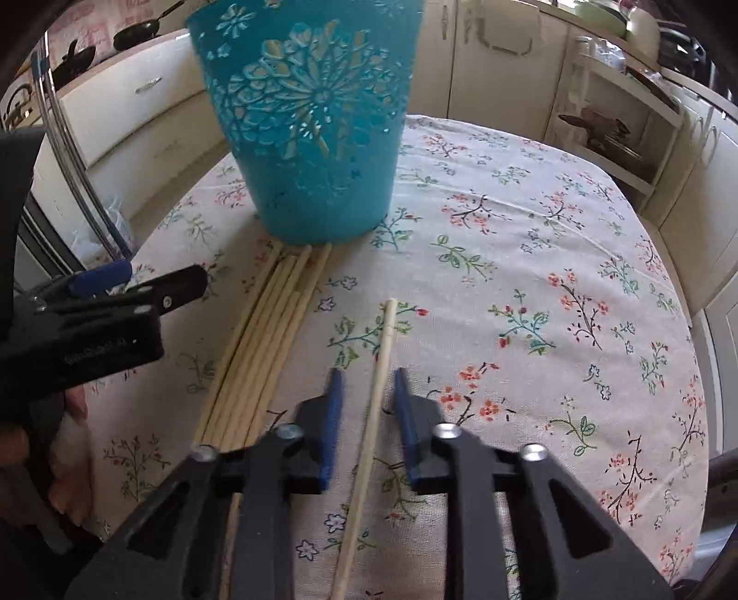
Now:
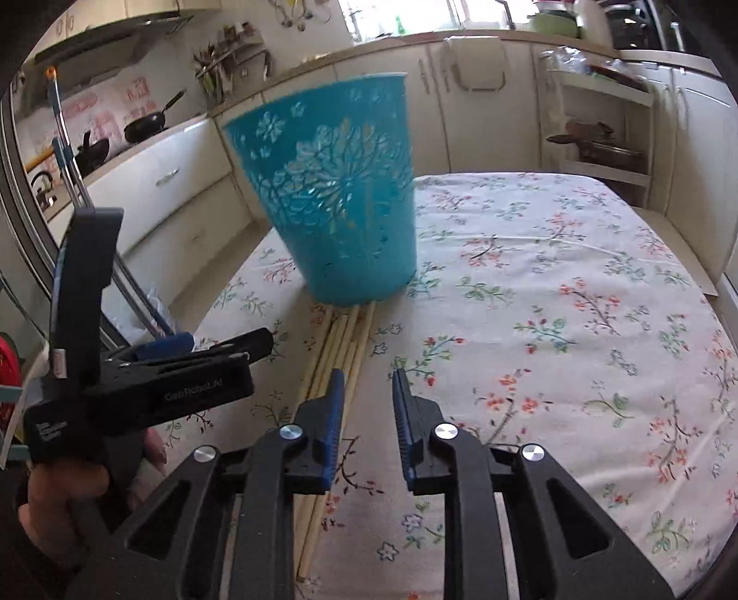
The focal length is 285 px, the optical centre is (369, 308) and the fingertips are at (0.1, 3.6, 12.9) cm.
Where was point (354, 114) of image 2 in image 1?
[347, 16]
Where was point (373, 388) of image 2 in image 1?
[311, 350]
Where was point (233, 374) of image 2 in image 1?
[139, 333]
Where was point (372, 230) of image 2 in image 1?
[342, 161]
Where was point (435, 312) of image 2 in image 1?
[399, 270]
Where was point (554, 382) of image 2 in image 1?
[521, 388]
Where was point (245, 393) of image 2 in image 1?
[154, 356]
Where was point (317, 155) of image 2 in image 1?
[286, 60]
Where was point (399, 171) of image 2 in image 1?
[390, 95]
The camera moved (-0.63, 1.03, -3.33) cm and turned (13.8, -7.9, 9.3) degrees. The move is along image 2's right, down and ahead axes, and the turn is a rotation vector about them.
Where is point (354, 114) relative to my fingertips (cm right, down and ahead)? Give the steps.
Match in image 1: (347, 16)
Lens distortion: too large to triangulate
Estimated depth ≈ 12.4 cm
Right of the camera ≈ -0.8 cm
Down from the camera ≈ -10.2 cm
Offset = (right, down, depth) - fingertips = (-0.8, -10.2, 12.4) - (0.1, 3.6, 12.9) = (-0.9, -13.8, -0.5) cm
Between the fingers? no
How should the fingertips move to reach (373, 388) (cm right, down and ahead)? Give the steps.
Match in image 1: (311, 350)
Lens distortion: small
Without the rotation = (311, 350) rotated by (-13.8, 7.9, -9.3) degrees = (362, 429)
Parallax in y = 429 - 388 = 41 px
Pixels from centre = 429 - 308 = 121 px
Depth = (focal length * move down - pixels from centre * move ahead) / parallax = (285 * 1.03 - 121 * (-3.33)) / 41 = (293.55 - (-402.93)) / 41 = 696.48 / 41 = 17.0 cm
Right of the camera = (x - centre x) * depth / focal length = (373 - 369) * 17.0 / 285 = 0.2 cm
Down from the camera = (y - centre y) * depth / focal length = (388 - 308) * 17.0 / 285 = 4.8 cm
Offset = (right, down, depth) - fingertips = (0.2, 4.8, 17.0) - (0.1, 3.6, 12.9) = (0.1, 1.2, 4.1) cm
Between the fingers? no
